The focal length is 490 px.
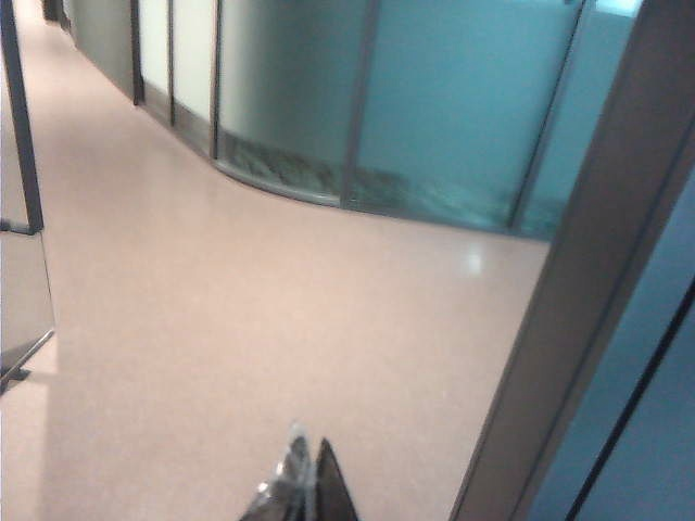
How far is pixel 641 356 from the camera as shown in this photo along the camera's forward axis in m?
0.239

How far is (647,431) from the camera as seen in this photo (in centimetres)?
26.5

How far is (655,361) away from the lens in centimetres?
24.1

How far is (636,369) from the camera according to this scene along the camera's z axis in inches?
9.54

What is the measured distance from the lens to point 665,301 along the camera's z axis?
22.4cm

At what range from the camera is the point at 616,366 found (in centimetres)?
24.1
